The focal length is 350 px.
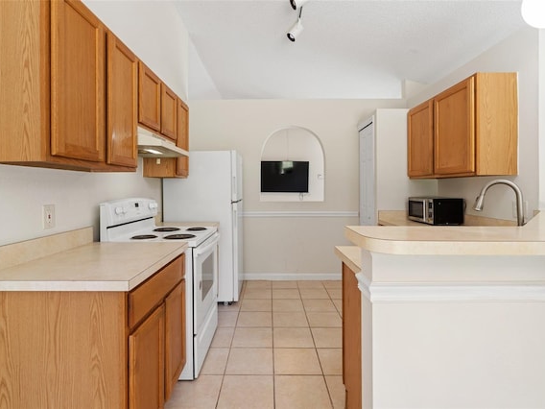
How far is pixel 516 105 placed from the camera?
260cm

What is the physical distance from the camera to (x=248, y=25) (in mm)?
3400

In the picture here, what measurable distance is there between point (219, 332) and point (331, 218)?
88.9 inches

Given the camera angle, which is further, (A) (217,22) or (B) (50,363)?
(A) (217,22)

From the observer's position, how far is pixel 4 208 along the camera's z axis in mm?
1433

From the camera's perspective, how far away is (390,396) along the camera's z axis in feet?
3.75

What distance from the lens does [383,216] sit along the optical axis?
379 centimetres

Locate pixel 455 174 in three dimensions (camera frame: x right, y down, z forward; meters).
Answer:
(1.49, -0.25, 2.91)

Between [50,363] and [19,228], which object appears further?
[19,228]

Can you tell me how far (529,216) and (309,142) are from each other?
4.81m

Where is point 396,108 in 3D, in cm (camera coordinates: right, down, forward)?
(157, -122, 448)

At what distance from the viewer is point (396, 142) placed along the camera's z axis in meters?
3.79

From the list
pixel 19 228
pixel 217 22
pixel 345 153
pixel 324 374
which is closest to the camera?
pixel 19 228

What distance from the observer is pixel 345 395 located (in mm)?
1874

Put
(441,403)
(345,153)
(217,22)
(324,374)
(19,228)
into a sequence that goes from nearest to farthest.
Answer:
(441,403) → (19,228) → (324,374) → (217,22) → (345,153)

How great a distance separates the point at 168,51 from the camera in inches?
129

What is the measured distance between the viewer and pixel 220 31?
3.59m

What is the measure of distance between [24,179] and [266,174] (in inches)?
196

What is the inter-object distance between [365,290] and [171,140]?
213 cm

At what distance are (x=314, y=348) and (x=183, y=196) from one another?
191 centimetres

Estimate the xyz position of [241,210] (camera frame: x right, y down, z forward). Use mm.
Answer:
(-378, 76, 4243)

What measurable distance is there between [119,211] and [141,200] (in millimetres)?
447
